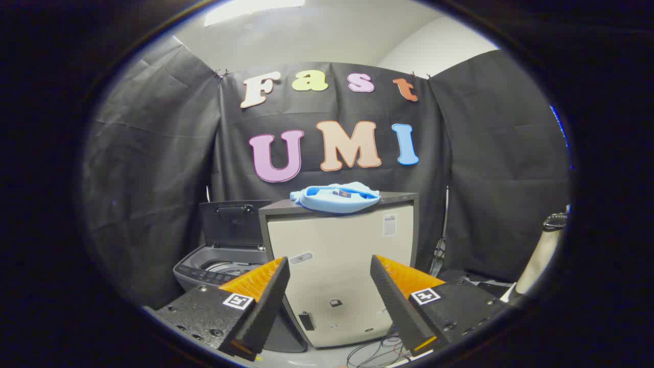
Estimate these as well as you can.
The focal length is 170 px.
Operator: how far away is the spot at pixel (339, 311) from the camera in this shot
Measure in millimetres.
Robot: 357 millimetres
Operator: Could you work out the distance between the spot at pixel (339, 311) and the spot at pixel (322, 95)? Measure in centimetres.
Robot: 112.9 centimetres
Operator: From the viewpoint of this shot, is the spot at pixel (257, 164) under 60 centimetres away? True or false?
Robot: false
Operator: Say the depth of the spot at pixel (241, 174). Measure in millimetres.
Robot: 823 millimetres
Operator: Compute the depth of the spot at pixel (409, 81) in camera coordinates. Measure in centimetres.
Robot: 88.5 centimetres
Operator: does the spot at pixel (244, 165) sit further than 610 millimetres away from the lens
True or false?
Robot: true
